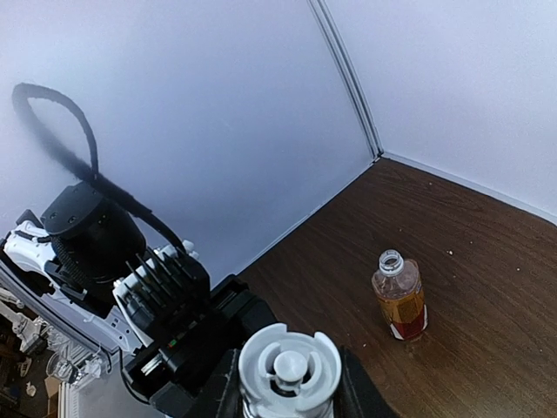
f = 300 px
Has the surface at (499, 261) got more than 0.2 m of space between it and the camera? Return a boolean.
True
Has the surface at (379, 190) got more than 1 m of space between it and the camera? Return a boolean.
False
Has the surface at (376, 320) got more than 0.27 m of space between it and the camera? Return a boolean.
True
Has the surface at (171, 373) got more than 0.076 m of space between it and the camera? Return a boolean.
True
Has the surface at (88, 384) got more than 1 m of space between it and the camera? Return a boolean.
False
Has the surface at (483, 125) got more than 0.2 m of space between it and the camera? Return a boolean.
True
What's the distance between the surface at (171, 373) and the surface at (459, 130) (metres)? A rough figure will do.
0.65 m.
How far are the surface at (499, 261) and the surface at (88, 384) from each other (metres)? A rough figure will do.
1.06 m.
